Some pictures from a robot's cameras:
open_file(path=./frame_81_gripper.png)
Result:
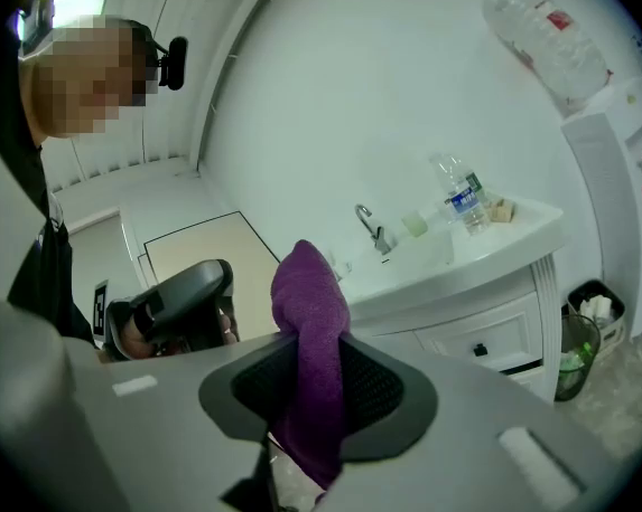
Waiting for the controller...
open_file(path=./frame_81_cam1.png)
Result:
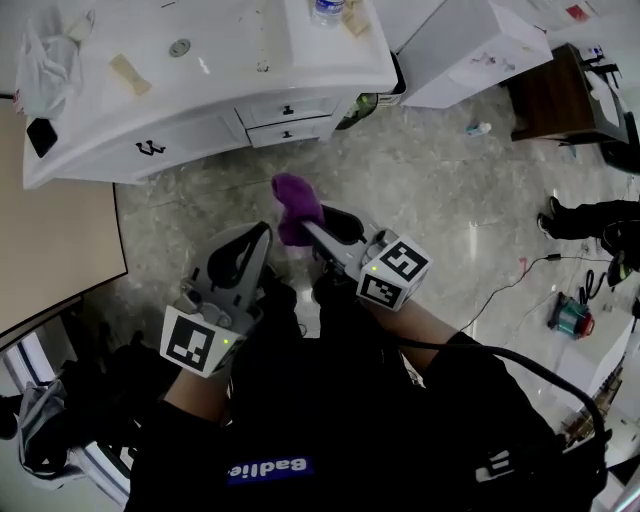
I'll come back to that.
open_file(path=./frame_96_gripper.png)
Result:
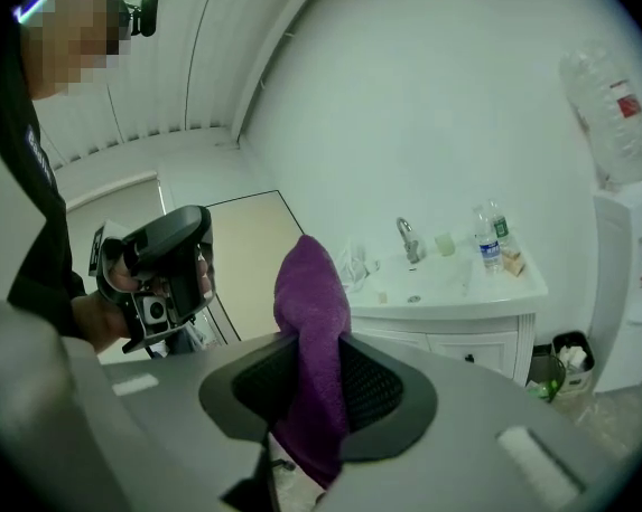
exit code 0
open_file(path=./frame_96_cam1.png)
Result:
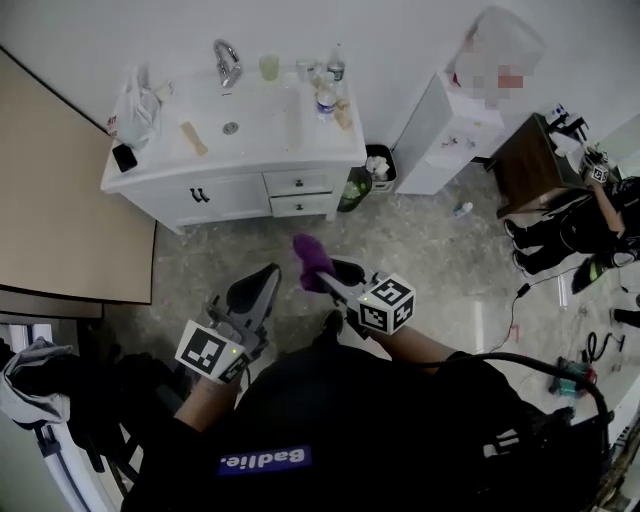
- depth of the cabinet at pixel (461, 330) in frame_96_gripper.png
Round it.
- 0.41 m
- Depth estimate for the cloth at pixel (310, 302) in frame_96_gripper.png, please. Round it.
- 0.11 m
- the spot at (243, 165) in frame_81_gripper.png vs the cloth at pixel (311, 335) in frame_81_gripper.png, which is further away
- The spot at (243, 165) in frame_81_gripper.png
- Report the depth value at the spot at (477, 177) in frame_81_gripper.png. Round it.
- 0.46 m
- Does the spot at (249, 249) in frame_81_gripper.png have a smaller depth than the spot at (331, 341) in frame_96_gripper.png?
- No
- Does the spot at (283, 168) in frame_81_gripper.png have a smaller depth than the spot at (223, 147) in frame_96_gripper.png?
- Yes
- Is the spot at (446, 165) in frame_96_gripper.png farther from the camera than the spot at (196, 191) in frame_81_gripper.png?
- No
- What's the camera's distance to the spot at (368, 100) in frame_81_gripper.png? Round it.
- 0.58 m
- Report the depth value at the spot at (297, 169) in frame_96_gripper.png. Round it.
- 1.33 m
